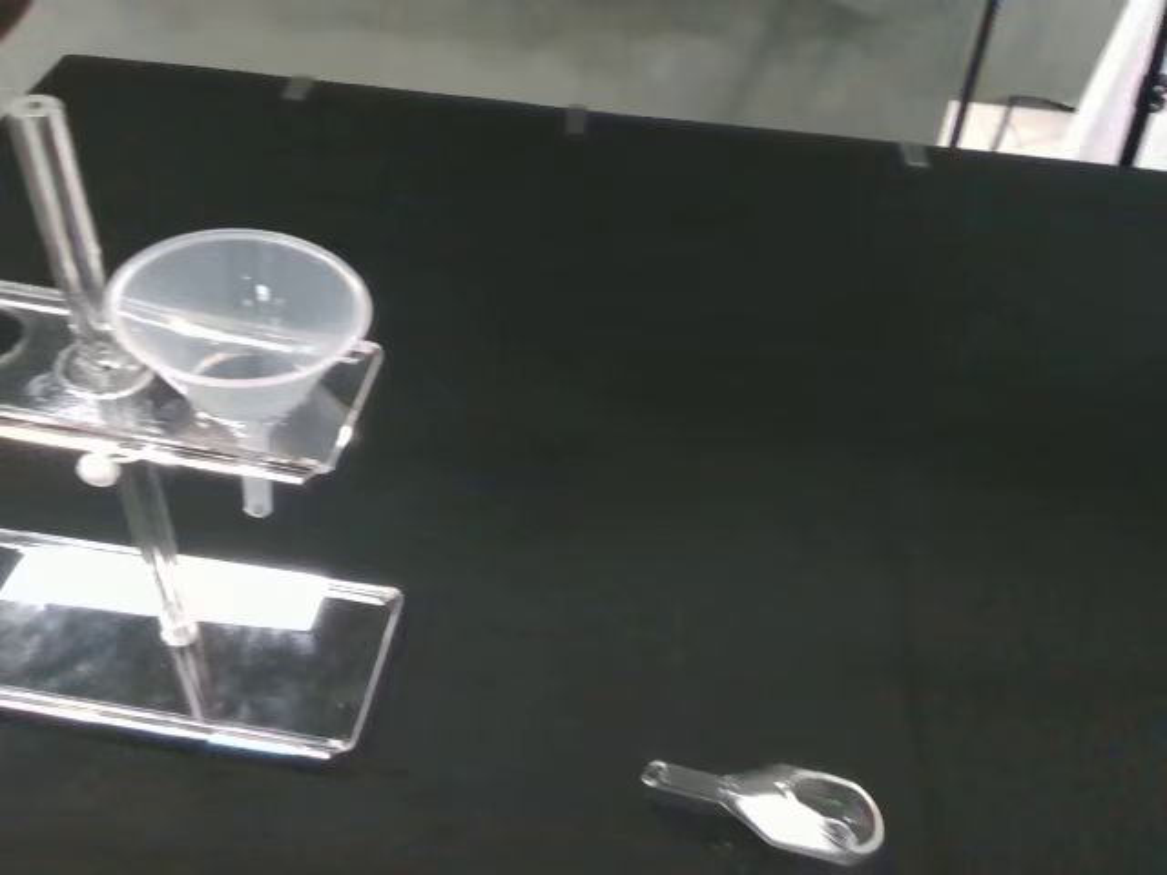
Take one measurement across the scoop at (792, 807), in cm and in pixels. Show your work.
Physical size ≈ 10.8 cm
Edges: (646, 767), (884, 833)
Size in the image = √((884 − 646)² + (833 − 767)²) = 247 px
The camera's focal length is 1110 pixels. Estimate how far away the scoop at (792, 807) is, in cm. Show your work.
Distance from the camera = focal length × physical size / size in the image = 1110 × 10.8 / 247 = 48.5 cm
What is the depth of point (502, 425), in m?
0.688
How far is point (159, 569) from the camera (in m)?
0.512
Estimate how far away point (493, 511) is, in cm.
63.6
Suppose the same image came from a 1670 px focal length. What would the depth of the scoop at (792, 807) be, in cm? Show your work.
Distance from the camera = focal length × physical size / size in the image = 1670 × 10.8 / 247 = 73.0 cm
